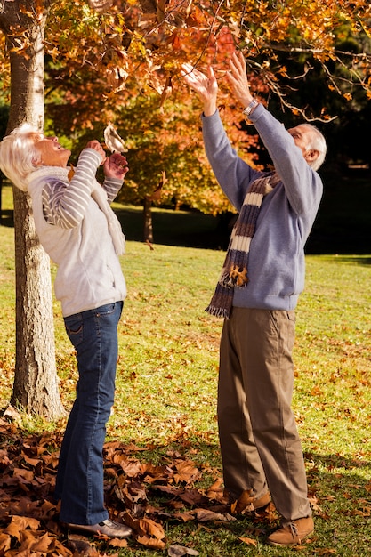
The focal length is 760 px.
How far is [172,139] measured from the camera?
61.3ft

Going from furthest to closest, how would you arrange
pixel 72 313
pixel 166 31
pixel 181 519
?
pixel 166 31 > pixel 181 519 > pixel 72 313

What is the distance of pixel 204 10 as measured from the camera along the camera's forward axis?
20.8 feet

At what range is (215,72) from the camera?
564cm

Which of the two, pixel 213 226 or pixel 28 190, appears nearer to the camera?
pixel 28 190

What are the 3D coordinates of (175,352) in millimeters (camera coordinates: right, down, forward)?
(-113, 855, 8789)

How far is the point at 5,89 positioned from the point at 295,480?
19.7 ft

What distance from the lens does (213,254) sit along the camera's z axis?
765 inches

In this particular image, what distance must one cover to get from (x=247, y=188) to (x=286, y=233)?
1.27 feet

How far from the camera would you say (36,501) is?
4027 millimetres

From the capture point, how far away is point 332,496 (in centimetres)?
489

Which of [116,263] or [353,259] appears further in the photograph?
[353,259]

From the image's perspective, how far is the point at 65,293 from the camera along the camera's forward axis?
3463 millimetres

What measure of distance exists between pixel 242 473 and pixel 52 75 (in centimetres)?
1652

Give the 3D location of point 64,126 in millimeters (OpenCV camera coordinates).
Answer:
(-3112, -3902, 19641)

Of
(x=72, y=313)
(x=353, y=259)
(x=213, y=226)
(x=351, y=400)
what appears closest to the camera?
(x=72, y=313)

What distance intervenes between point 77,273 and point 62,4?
449 centimetres

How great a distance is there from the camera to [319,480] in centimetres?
525

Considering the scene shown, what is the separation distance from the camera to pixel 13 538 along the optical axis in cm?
369

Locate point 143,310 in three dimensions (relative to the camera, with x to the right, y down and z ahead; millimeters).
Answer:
(-621, 469, 11336)

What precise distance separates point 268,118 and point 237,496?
2.07m

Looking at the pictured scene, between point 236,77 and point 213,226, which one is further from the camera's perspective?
point 213,226

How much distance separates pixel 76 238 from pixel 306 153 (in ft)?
4.25
